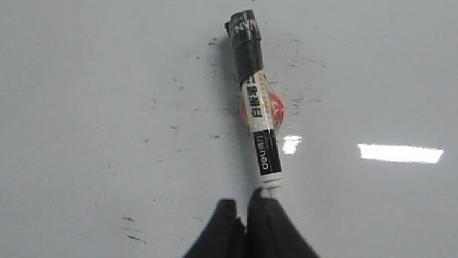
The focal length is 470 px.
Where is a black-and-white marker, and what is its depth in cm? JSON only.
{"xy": [260, 122], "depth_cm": 29.7}
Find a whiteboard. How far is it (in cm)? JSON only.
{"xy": [441, 32], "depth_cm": 33.4}
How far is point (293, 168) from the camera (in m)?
0.322
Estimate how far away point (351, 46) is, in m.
0.331
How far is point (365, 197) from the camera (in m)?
0.322
